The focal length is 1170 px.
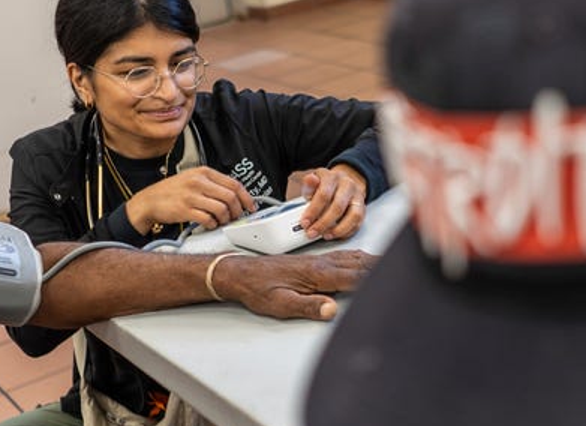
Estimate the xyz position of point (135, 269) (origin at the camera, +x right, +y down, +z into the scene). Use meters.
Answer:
(-0.20, 0.07, 1.52)

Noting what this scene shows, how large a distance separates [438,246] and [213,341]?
35.2 inches

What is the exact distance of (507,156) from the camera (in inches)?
17.9

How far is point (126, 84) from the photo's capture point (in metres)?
1.88

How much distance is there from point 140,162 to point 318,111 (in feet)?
1.06

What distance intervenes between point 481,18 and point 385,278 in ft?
0.50

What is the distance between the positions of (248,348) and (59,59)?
3.10 m

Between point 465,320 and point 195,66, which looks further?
point 195,66

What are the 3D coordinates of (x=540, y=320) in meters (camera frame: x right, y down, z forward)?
(0.10, 0.04, 0.48)

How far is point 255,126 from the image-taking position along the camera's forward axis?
6.66ft

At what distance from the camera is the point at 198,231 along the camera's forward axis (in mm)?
1757

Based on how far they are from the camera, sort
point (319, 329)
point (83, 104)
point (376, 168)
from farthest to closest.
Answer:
point (83, 104), point (376, 168), point (319, 329)

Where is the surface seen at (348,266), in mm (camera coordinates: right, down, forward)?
(69, 66, 1452)

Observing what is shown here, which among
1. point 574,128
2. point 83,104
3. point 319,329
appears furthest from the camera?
point 83,104

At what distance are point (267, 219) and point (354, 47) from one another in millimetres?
4218

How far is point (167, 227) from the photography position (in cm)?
183

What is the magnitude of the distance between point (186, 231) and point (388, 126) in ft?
4.02

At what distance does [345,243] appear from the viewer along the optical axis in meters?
1.61

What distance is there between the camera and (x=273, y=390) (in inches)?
47.6

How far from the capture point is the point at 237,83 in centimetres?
541

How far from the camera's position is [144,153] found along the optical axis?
77.3 inches

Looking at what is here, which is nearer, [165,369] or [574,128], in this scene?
[574,128]

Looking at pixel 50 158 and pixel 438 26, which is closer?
pixel 438 26
